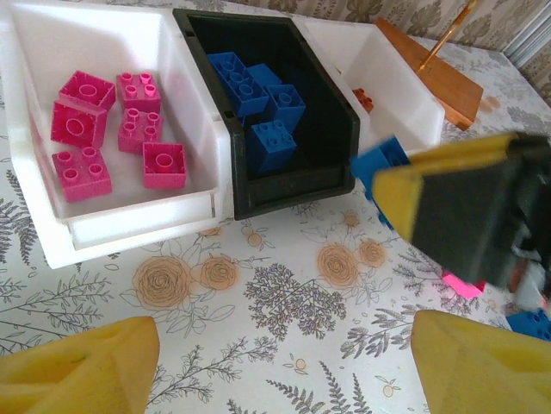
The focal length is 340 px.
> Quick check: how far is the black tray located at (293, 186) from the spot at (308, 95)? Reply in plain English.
They're about 10.4 centimetres apart.
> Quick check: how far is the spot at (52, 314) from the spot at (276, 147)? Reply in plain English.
They're about 20.1 centimetres apart.
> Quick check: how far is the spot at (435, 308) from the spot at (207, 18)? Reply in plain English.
They're about 33.1 centimetres apart.
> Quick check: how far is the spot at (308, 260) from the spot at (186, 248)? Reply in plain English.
They're about 10.3 centimetres apart.
